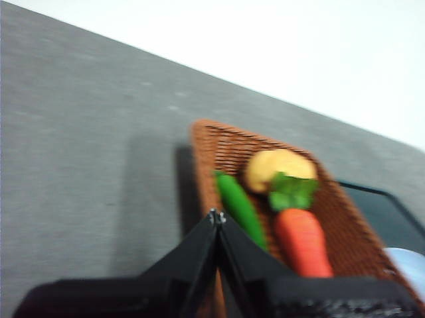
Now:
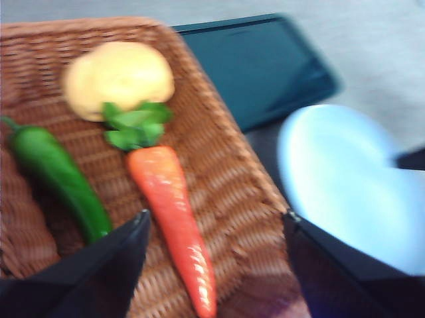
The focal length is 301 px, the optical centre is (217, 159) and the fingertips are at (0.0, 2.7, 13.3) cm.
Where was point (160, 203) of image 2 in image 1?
[301, 246]
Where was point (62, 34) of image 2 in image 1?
[253, 140]
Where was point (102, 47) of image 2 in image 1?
[278, 150]
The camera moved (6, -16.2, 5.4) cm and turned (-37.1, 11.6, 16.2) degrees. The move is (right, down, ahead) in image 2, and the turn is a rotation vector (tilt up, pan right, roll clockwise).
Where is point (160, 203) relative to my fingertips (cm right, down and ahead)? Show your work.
Match in image 1: (301, 246)
Lens distortion: small
With the camera's turn undone = (301, 246) rotated by (37.1, -11.6, -16.2) degrees = (231, 27)
Disparity in y = 27 - 203 = -176 px
Pixels from centre = 27 - 159 = -132 px
Depth = (focal length * move down - pixels from centre * move ahead) / disparity = (301 * (-16.2) - (-132) * 5.4) / (-176) = (-4876.2 - (-712.8)) / (-176) = -4163.4 / (-176) = 23.7 cm
Right of the camera = (x - centre x) * depth / focal length = (160 - 217) * 23.7 / 301 = -4.5 cm
Down from the camera = (y - centre y) * depth / focal length = (203 - 159) * 23.7 / 301 = 3.5 cm
From the fingertips = (right, down, depth) - fingertips = (-4.5, 3.5, 23.7) - (0.0, 2.7, 13.3) = (-4.5, 0.8, 10.4) cm
Between the fingers? no
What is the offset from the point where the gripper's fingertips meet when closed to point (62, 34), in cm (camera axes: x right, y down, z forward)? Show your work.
Match in image 1: (253, 140)
Lens distortion: small
With the camera's turn undone = (253, 140) rotated by (37.1, -11.6, -16.2) degrees = (148, -101)
Disparity in y = -101 - 34 = -135 px
Pixels from centre = -101 - 159 = -260 px
Depth = (focal length * move down - pixels from centre * move ahead) / disparity = (301 * (-16.2) - (-260) * 5.4) / (-135) = (-4876.2 - (-1404)) / (-135) = -3472.2 / (-135) = 25.7 cm
Right of the camera = (x - centre x) * depth / focal length = (62 - 217) * 25.7 / 301 = -13.2 cm
Down from the camera = (y - centre y) * depth / focal length = (34 - 159) * 25.7 / 301 = -10.7 cm
From the fingertips = (right, down, depth) - fingertips = (-13.2, -10.7, 25.7) - (0.0, 2.7, 13.3) = (-13.2, -13.4, 12.4) cm
Between the fingers? no
